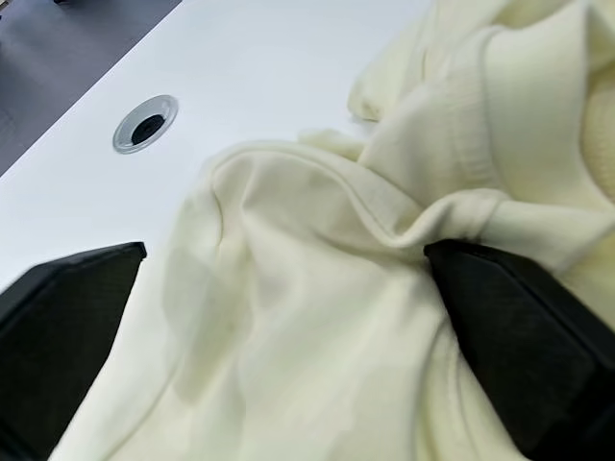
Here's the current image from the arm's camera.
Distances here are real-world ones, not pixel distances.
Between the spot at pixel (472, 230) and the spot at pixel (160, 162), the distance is 9.1 inches.
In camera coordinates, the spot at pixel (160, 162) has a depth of 9.1 inches.
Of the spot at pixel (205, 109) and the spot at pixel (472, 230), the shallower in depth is the spot at pixel (472, 230).
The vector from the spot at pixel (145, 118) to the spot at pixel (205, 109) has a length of 2.7 inches.
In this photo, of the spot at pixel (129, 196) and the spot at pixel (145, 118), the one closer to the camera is the spot at pixel (129, 196).
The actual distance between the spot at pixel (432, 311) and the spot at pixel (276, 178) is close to 2.6 inches.
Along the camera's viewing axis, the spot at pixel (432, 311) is 3.1 inches out.
